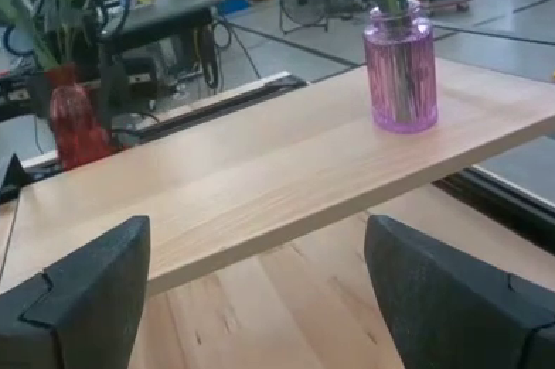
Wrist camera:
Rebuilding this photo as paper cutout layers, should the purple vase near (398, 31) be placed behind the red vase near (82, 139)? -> no
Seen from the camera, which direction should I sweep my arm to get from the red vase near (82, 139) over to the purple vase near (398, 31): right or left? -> right
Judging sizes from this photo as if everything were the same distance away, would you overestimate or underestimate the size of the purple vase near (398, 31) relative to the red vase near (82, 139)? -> overestimate
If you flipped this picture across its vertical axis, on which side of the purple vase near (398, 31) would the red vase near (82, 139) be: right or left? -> right
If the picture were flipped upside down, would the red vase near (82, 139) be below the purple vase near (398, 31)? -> no
